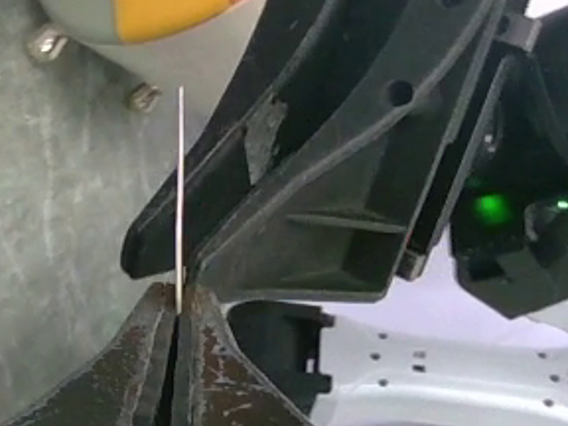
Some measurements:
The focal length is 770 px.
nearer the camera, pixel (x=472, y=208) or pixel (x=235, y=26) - pixel (x=472, y=208)
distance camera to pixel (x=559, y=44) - 29.3 cm
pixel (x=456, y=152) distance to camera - 24.7 cm
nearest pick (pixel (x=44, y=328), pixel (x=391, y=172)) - pixel (x=391, y=172)
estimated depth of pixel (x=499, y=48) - 23.8 cm
